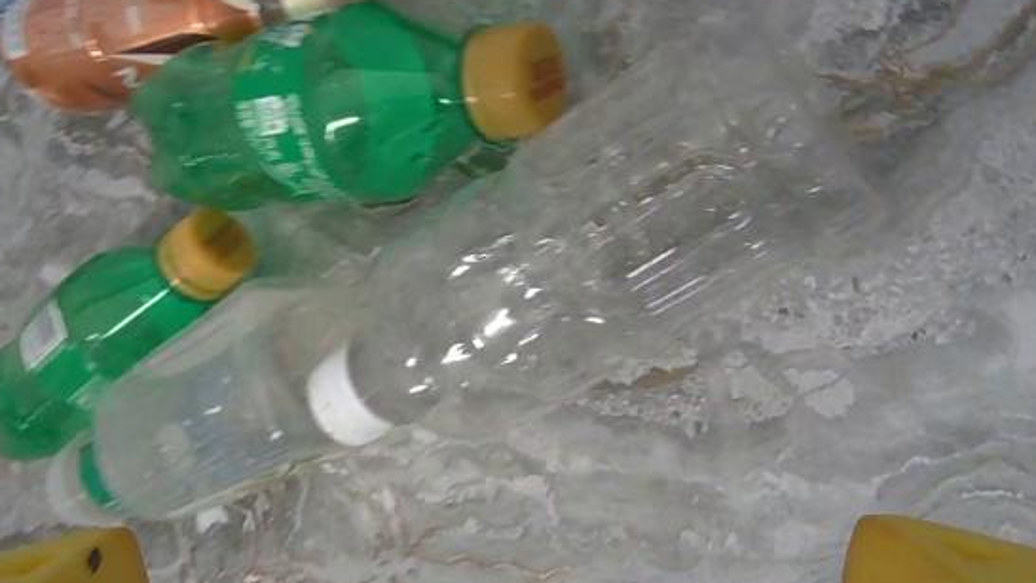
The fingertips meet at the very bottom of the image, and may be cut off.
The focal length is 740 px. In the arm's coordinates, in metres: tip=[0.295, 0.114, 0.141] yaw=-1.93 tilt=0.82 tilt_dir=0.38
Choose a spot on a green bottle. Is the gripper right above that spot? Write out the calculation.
Green bottle: pixel (133, 297)
Going straight down, the gripper lands at: (772, 457)
Error right in the image ~ -0.212 m
Error up in the image ~ 0.054 m
Image right, in the arm's axes = (cos(yaw), sin(yaw)) = (cos(-1.93), sin(-1.93)) = (-0.352, -0.936)
Image up, in the arm's axes = (-sin(yaw), cos(yaw)) = (0.936, -0.352)
Move = error right * image right + error up * image up = -0.212 * (-0.352, -0.936) + 0.054 * (0.936, -0.352) = (0.125, 0.179) m
Goal = tip + move = (0.295, 0.114) + (0.125, 0.179) = (0.420, 0.293) m
Length of the move = sqrt(0.125**2 + 0.179**2) = 0.218 m
Lined up (within 0.02 m)? 0.218 >= 0.02, so no
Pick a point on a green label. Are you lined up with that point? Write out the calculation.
Green label: pixel (268, 86)
Going straight down, the gripper lands at: (772, 457)
Error right in the image ~ -0.116 m
Error up in the image ~ 0.108 m
Image right, in the arm's axes = (cos(yaw), sin(yaw)) = (cos(-1.93), sin(-1.93)) = (-0.352, -0.936)
Image up, in the arm's axes = (-sin(yaw), cos(yaw)) = (0.936, -0.352)
Move = error right * image right + error up * image up = -0.116 * (-0.352, -0.936) + 0.108 * (0.936, -0.352) = (0.142, 0.071) m
Goal = tip + move = (0.295, 0.114) + (0.142, 0.071) = (0.437, 0.185) m
Length of the move = sqrt(0.142**2 + 0.071**2) = 0.159 m
Lined up (within 0.02 m)? 0.159 >= 0.02, so no
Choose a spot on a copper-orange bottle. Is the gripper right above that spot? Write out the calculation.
Copper-orange bottle: pixel (92, 35)
Going straight down, the gripper lands at: (772, 457)
Error right in the image ~ -0.229 m
Error up in the image ~ 0.158 m
Image right, in the arm's axes = (cos(yaw), sin(yaw)) = (cos(-1.93), sin(-1.93)) = (-0.352, -0.936)
Image up, in the arm's axes = (-sin(yaw), cos(yaw)) = (0.936, -0.352)
Move = error right * image right + error up * image up = -0.229 * (-0.352, -0.936) + 0.158 * (0.936, -0.352) = (0.228, 0.159) m
Goal = tip + move = (0.295, 0.114) + (0.228, 0.159) = (0.523, 0.273) m
Length of the move = sqrt(0.228**2 + 0.159**2) = 0.278 m
Lined up (within 0.02 m)? 0.278 >= 0.02, so no
